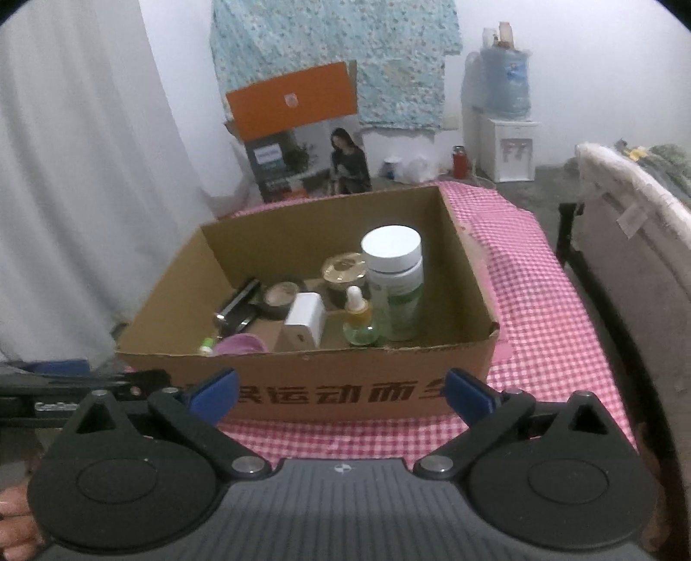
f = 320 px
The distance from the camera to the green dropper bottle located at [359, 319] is 263 mm.
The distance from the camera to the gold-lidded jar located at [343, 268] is 368 mm.
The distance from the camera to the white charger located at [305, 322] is 321 mm.
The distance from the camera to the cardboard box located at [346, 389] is 227 mm.
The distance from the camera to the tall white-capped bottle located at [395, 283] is 275 mm.
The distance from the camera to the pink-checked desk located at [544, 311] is 308 mm.
